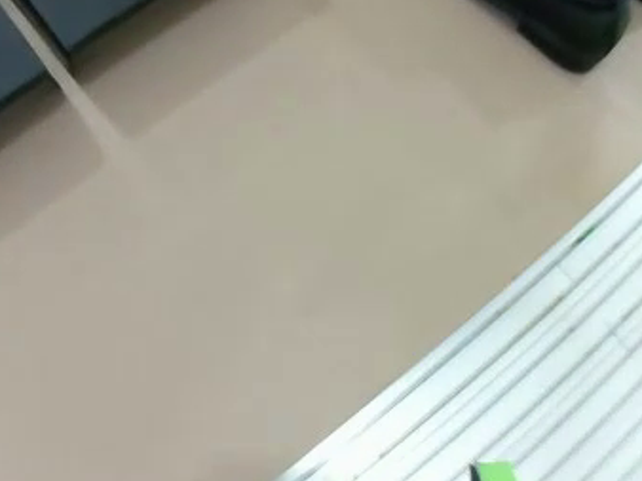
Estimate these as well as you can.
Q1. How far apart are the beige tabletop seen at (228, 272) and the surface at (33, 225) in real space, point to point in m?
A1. 0.164 m.

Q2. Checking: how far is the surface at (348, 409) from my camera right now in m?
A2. 0.491 m.

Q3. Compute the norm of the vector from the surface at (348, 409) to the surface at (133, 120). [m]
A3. 0.287 m.

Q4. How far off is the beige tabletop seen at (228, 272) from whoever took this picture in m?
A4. 0.516 m.

